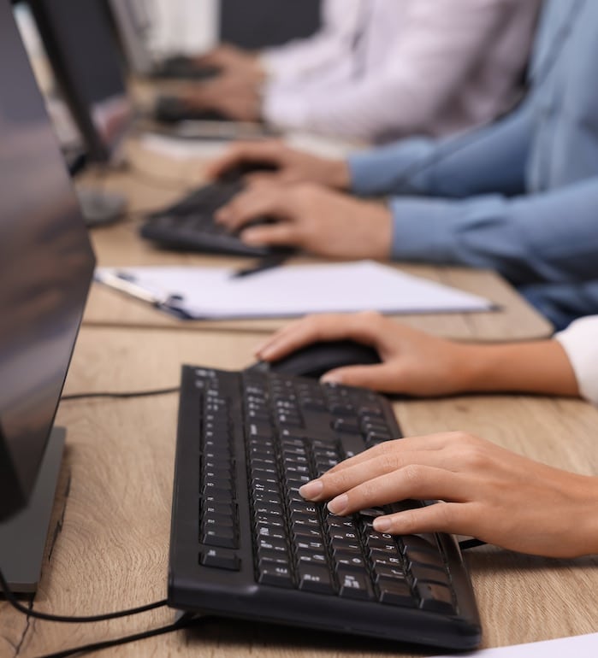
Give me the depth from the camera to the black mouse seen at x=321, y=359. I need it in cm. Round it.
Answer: Maybe 93 cm.
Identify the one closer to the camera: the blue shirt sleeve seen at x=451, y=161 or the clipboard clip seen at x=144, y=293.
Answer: The clipboard clip is nearer.
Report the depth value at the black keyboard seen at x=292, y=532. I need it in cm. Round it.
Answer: Looks like 72 cm.
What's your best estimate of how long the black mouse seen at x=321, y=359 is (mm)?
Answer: Maybe 96 mm.
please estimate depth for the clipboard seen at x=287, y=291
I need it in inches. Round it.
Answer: About 43 in.
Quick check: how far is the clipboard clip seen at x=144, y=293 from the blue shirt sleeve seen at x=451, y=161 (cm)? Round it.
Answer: Straight line: 60 cm.
